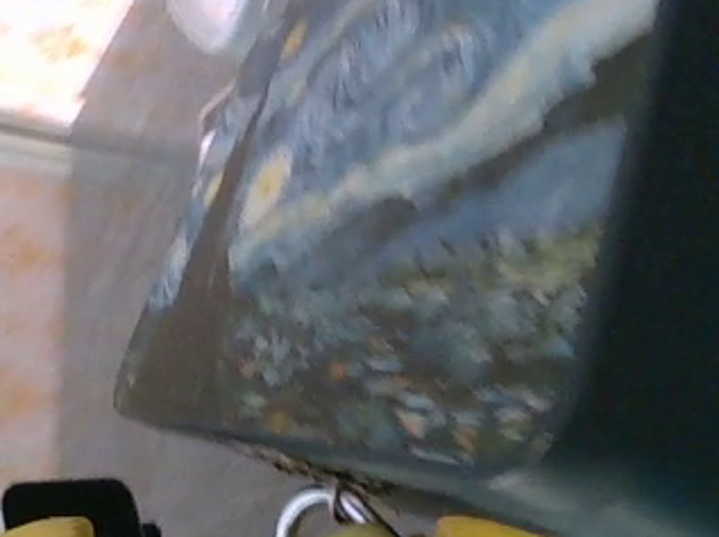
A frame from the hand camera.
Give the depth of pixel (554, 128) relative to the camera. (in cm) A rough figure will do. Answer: approx. 13 cm
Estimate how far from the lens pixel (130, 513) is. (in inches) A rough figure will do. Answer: approx. 10 in
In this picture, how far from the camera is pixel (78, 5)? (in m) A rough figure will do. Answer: approx. 0.71 m
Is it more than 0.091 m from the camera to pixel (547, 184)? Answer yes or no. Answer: yes
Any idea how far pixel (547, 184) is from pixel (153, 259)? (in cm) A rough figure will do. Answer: approx. 46 cm
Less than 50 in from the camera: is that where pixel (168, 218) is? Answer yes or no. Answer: yes
